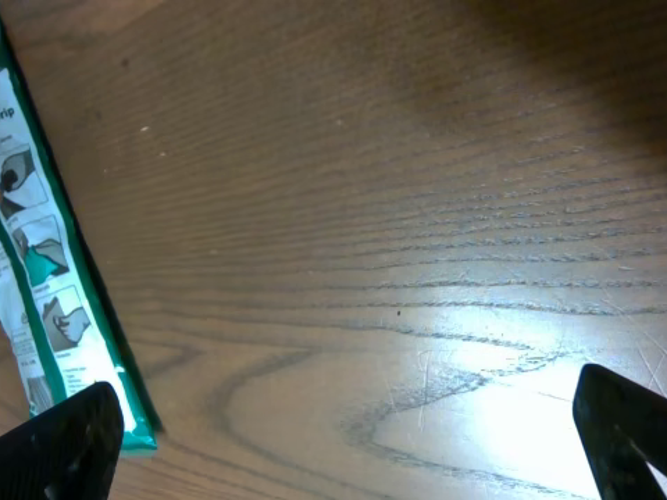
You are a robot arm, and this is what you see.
Compute the depth of the spot at pixel (189, 317) in camera coordinates. Give it in cm. Digits only.
25.9
From where this photo was taken, how far away is the spot at pixel (353, 414), in cm? Digits only.
22.0
How far are the spot at pixel (502, 360) and the spot at pixel (377, 74) from each other, in cm? Digits only.
12.3
Camera-to-spot at pixel (241, 25) range, in cm? Digits only.
19.8
The spot at pixel (502, 360) — depth, in cm? Digits only.
17.8
So how far away from us is the spot at pixel (377, 74) in this picture, in cm? Digits only.
17.5
